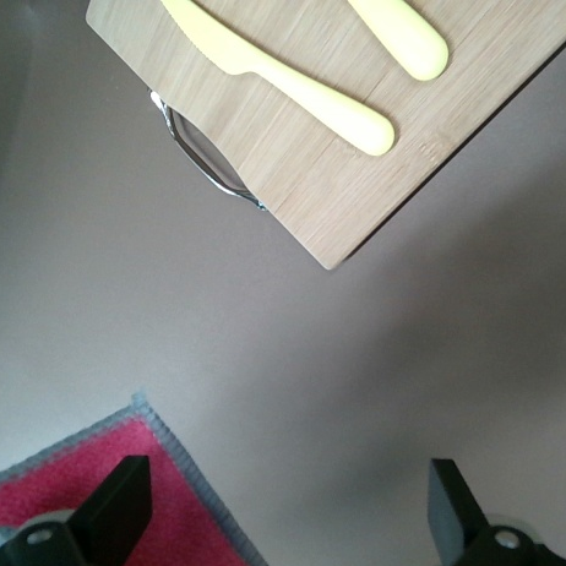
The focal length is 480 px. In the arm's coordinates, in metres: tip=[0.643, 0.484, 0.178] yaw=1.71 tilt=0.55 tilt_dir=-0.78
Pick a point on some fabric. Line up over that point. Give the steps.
Fabric: at (192, 544)
Spot straight below the gripper: (422, 284)
Error right in the image ≈ -0.022 m
Error up in the image ≈ -0.015 m
Image right, in the arm's axes = (cos(yaw), sin(yaw)) = (cos(1.71), sin(1.71)) = (-0.139, 0.990)
Image up, in the arm's axes = (-sin(yaw), cos(yaw)) = (-0.990, -0.139)
Move = error right · image right + error up · image up = -0.022 · (-0.139, 0.990) + (-0.015) · (-0.990, -0.139) = (0.018, -0.020) m
New position = tip + move = (0.643, 0.484) + (0.018, -0.020) = (0.661, 0.464) m
Distance to move = √(0.018² + (-0.020)²) = 0.027 m
Lined up already (within 0.02 m)? 0.027 ≥ 0.02, so no
